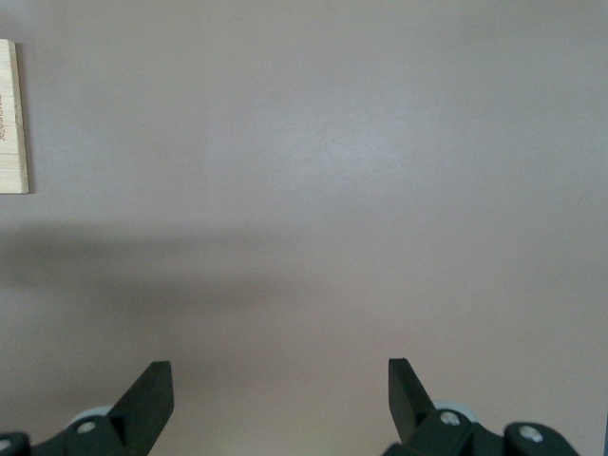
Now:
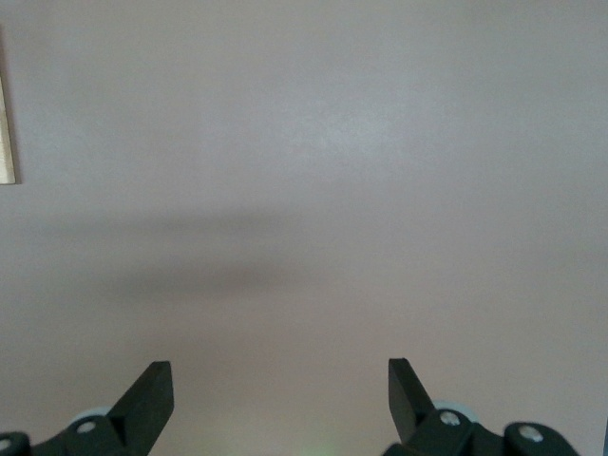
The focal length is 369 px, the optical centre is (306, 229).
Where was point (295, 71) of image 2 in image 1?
[299, 89]
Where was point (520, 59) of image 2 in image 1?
[512, 80]
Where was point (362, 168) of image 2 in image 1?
[362, 182]
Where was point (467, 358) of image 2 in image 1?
[464, 368]
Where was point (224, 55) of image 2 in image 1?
[232, 74]
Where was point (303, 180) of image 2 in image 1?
[305, 192]
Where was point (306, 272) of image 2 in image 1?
[307, 281]
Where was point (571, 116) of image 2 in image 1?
[561, 134]
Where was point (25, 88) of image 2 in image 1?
[42, 103]
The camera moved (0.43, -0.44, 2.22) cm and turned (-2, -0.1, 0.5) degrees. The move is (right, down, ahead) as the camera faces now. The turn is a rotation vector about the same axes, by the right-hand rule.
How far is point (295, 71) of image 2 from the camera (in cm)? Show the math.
Match in image 1: (299, 89)
Lens distortion: small
With the camera's turn undone = (299, 89) rotated by (2, 0.1, -0.5) degrees = (298, 74)
Shift in x = 298 - 295 = 3 px, too small to triangulate
Depth by eye ≈ 57.8 cm
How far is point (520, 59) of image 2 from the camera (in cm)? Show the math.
Match in image 1: (512, 80)
Lens distortion: small
With the camera's turn undone = (512, 80) rotated by (2, 0.1, -0.5) degrees = (515, 63)
Shift in x = 515 - 520 = -5 px, too small to triangulate
Depth by eye ≈ 58.9 cm
